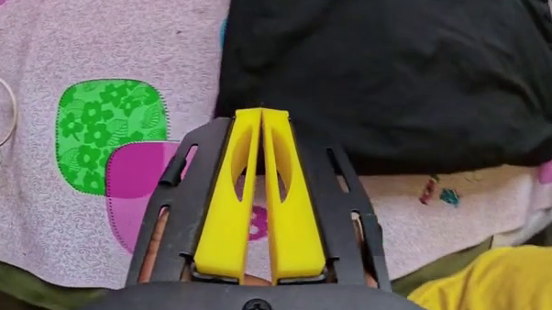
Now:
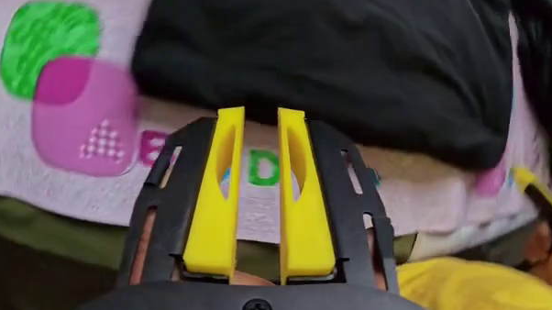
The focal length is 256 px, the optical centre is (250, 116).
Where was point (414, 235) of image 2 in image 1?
[490, 238]
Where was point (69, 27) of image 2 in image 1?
[127, 109]
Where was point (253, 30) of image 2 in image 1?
[339, 87]
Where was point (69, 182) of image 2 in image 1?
hidden
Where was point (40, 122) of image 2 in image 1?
[119, 216]
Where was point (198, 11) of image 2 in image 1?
[279, 77]
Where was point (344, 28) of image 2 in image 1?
[422, 63]
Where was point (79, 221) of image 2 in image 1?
hidden
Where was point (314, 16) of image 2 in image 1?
[394, 57]
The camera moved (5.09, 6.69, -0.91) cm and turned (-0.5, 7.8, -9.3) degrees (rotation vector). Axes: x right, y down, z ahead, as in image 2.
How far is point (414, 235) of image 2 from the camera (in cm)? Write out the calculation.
Match in image 1: (490, 238)
Lens distortion: too large to triangulate
Depth by eye ≈ 32.6 cm
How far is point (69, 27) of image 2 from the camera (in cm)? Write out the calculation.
Match in image 1: (127, 109)
Lens distortion: too large to triangulate
Depth by eye ≈ 23.3 cm
